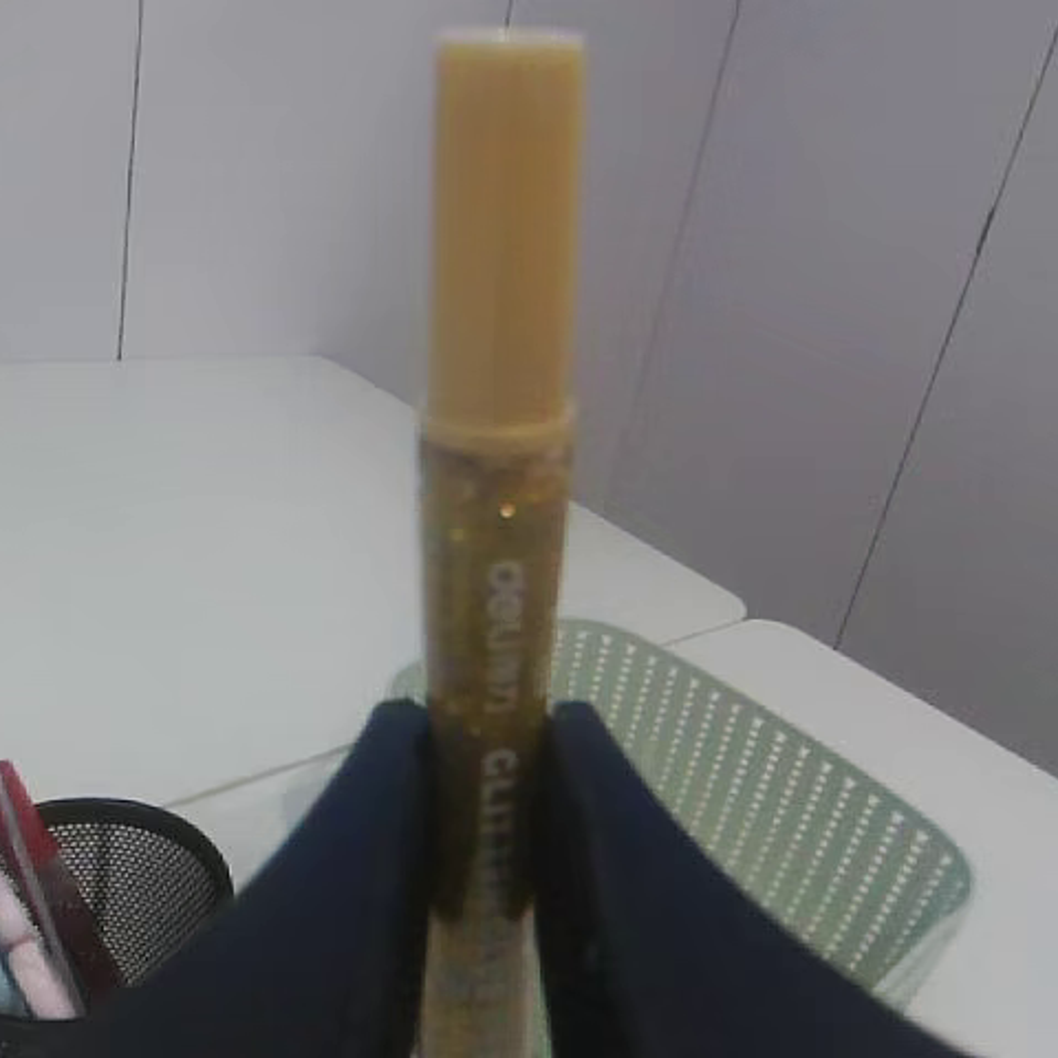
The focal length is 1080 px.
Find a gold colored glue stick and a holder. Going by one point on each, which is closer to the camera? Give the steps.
Gold colored glue stick: pixel (501, 422), depth ~ 9.0 cm
Holder: pixel (135, 884), depth ~ 33.6 cm
Compare the depths: 9.0 < 33.6
Answer: gold colored glue stick
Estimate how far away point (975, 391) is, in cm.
116.7
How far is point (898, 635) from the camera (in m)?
1.256
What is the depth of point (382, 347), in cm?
120.9
